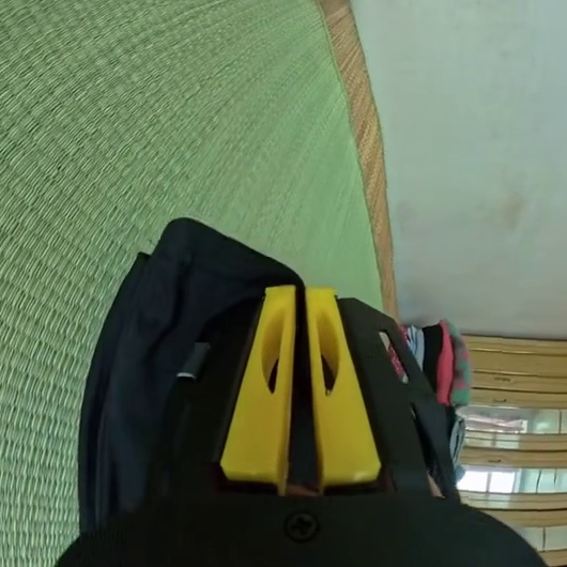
(1) Estimate how far from the lens the spot at pixel (427, 233) is. [metres]
Solution: 1.174 meters
(2) Where along the depth axis is the spot at pixel (405, 203), counting from the camera? [metres]
Solution: 1.076 meters
(3) When you look at this picture and think about how far things are from the camera, which would you say is nearer, the spot at pixel (531, 404) or the spot at pixel (400, 198)?
Solution: The spot at pixel (400, 198)
(4) Give me the range from the camera to the spot at pixel (496, 226). [metres]
Solution: 1.001 meters
(5) Let me know the depth of the spot at pixel (497, 292). [metres]
Solution: 1.341 meters
(6) How far from the camera would you say the spot at pixel (516, 260) is? [metres]
Solution: 1.107 meters
(7) From the spot at pixel (400, 198), how far is the spot at pixel (497, 292)? [metres]
Solution: 0.831 meters
